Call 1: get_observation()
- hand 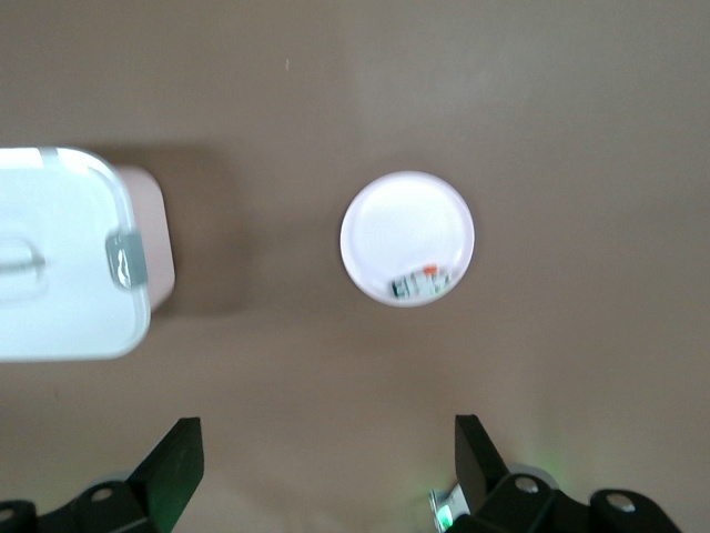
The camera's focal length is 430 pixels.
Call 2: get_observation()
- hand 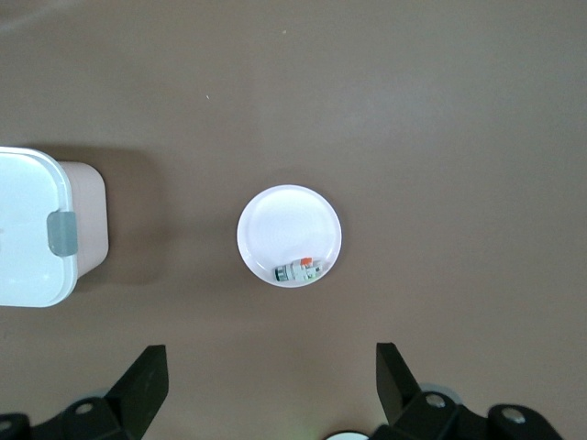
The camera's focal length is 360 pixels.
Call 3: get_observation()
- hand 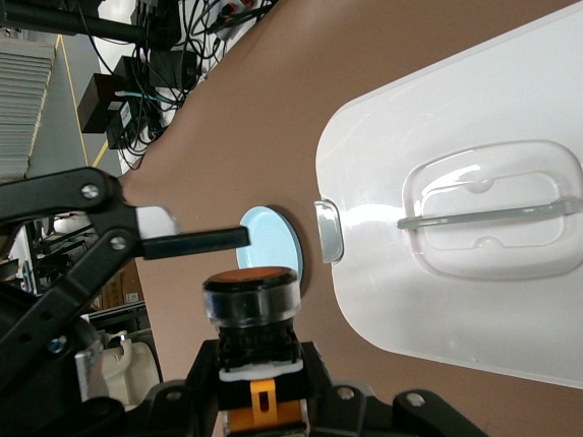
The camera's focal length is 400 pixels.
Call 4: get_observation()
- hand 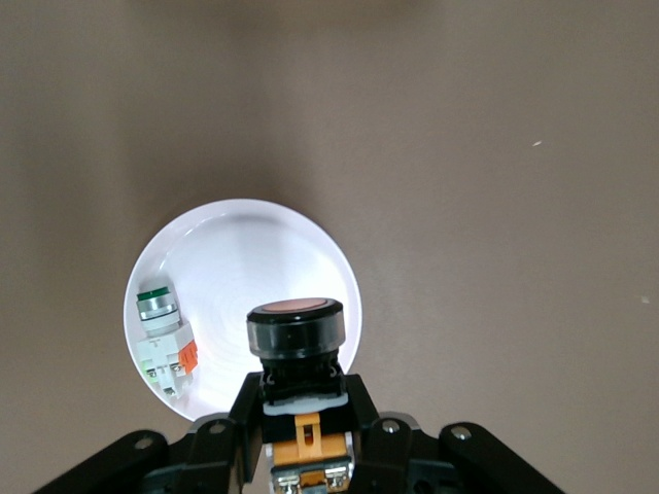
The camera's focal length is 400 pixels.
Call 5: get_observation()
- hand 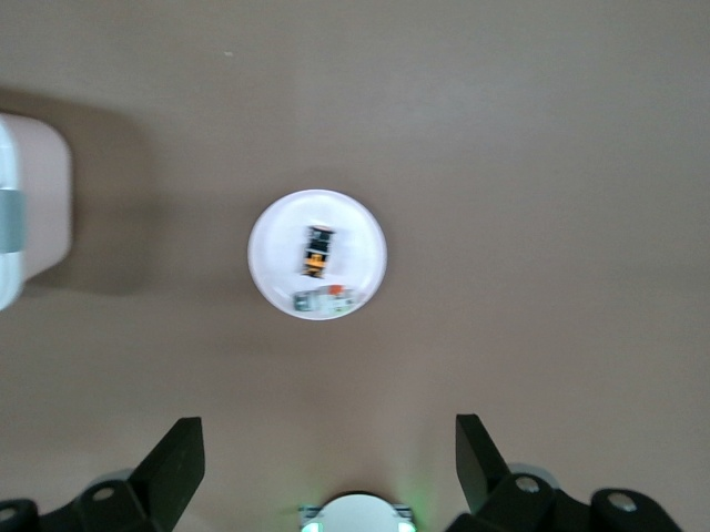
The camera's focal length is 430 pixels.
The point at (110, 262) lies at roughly 0.603m from the camera.
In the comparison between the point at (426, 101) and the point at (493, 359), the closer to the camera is the point at (426, 101).
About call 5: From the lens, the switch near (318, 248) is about 0.590m away.
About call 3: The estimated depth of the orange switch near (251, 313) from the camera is 0.124m.
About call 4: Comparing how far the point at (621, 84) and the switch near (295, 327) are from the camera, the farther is the point at (621, 84).
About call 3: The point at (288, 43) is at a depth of 0.629m.
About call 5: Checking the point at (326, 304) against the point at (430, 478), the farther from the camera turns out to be the point at (430, 478).
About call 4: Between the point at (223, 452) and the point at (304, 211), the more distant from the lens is the point at (304, 211).
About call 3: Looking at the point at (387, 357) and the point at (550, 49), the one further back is the point at (387, 357).
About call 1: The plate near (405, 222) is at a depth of 0.595m.
